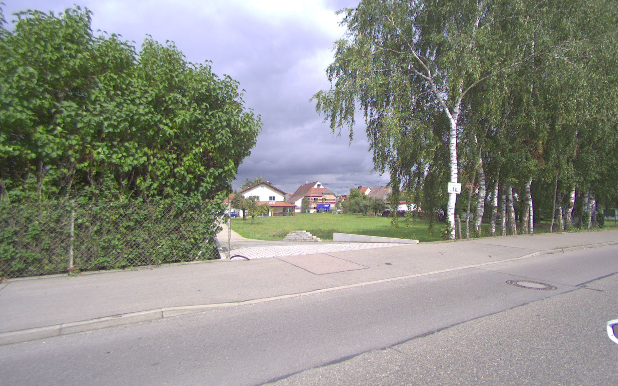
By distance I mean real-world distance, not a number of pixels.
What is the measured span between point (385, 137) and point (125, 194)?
9.25 metres

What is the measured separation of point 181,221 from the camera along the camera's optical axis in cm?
692

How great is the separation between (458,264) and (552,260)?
320 centimetres

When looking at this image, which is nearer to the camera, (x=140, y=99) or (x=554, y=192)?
(x=140, y=99)

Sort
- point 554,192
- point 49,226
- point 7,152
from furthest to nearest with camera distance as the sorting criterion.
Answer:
point 554,192
point 49,226
point 7,152

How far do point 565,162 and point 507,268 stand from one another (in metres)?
10.3

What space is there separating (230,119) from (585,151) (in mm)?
18957

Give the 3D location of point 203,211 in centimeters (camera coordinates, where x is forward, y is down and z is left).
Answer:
(705, 39, 231)

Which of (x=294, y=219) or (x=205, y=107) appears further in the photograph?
(x=294, y=219)

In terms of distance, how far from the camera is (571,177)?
16111 mm

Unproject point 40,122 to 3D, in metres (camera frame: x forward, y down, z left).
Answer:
(6.59, -1.39, 5.47)

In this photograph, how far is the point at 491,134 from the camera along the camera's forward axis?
13023mm

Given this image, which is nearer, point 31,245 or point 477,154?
point 31,245

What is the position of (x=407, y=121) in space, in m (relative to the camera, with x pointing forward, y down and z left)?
(12.29, -2.61, -3.76)

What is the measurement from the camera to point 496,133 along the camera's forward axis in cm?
1253

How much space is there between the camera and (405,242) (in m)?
10.2

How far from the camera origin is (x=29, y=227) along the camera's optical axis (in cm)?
597

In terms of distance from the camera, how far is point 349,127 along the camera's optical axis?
1379cm

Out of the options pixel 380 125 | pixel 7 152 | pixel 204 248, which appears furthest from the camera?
pixel 380 125

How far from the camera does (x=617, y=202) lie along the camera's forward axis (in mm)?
24249

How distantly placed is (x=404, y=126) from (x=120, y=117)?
12.3m

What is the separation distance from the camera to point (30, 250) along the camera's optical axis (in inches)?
213

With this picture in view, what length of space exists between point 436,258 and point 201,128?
254 inches
